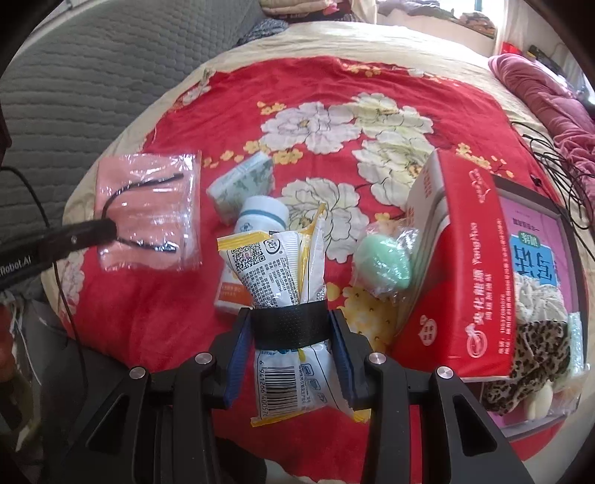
### Give the pixel coordinates of a plastic sleeve.
(149, 216)

### distance from the yellow-and-white snack packet at (279, 268) to pixel (418, 147) in m? A rough figure will do.
Approximately 0.30m

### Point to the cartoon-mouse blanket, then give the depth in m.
Not in the image

### Give a pixel on the red cardboard box, and its distance along the optical axis in m.
(469, 260), 0.11m

### Where in the image can you see a small tissue pack?
(242, 186)

